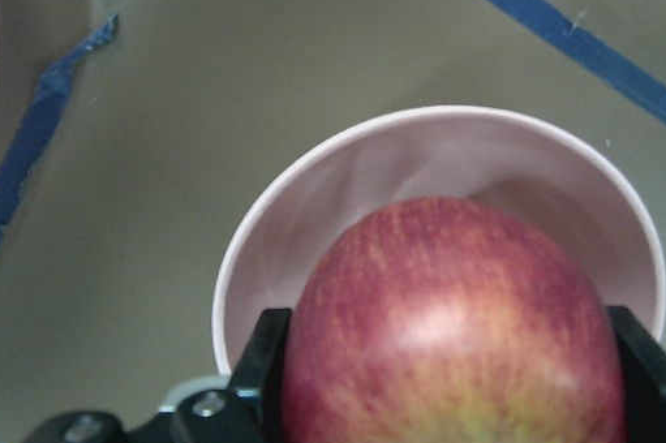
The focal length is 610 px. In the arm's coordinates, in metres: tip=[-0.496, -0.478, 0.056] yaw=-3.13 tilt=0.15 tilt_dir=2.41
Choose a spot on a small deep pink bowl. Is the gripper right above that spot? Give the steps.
Small deep pink bowl: pixel (506, 159)
Where the gripper would land: (443, 337)
Gap right in the picture ≈ 0.028 m
Gap up in the picture ≈ 0.034 m
Picture right, in the arm's axes = (cos(yaw), sin(yaw)) = (cos(-3.13), sin(-3.13)) = (-1.000, -0.012)
Picture up, in the arm's axes = (-sin(yaw), cos(yaw)) = (0.012, -1.000)
Move = gap right × picture right + gap up × picture up = 0.028 × (-1.000, -0.012) + 0.034 × (0.012, -1.000) = (-0.028, -0.034) m
New position = tip + move = (-0.496, -0.478) + (-0.028, -0.034) = (-0.524, -0.512) m
Length of the move = √((-0.028)² + (-0.034)²) = 0.044 m
Lined up (within 0.02 m)? 0.044 ≥ 0.02, so no
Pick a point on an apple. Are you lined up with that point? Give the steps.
Apple: pixel (454, 377)
Where the gripper would land: (443, 337)
Gap right in the picture ≈ -0.006 m
Gap up in the picture ≈ 0.021 m (measured parallel to the ground, though from here the point appears below the landing spot)
Picture right, in the arm's axes = (cos(yaw), sin(yaw)) = (cos(-3.13), sin(-3.13)) = (-1.000, -0.012)
Picture up, in the arm's axes = (-sin(yaw), cos(yaw)) = (0.012, -1.000)
Move = gap right × picture right + gap up × picture up = -0.006 × (-1.000, -0.012) + 0.021 × (0.012, -1.000) = (0.006, -0.021) m
New position = tip + move = (-0.496, -0.478) + (0.006, -0.021) = (-0.490, -0.499) m
Length of the move = √(0.006² + (-0.021)²) = 0.022 m
Lined up (within 0.02 m)? 0.022 ≥ 0.02, so no
